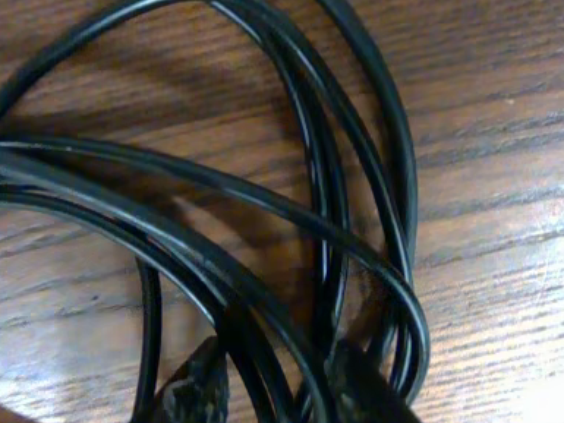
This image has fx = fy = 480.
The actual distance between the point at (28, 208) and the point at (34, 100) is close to 21 mm.
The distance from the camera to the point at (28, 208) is 91 mm.
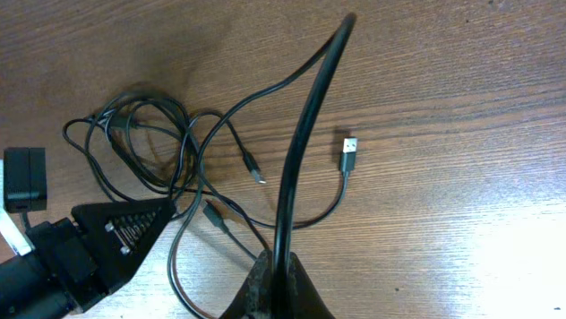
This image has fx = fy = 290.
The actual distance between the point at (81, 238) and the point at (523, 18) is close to 357 mm.
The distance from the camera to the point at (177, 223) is 315 mm.
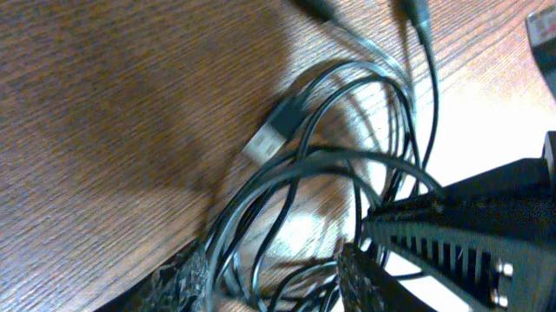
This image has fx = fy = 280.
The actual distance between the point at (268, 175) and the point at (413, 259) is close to 78 mm.
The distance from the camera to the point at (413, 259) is 131 mm.
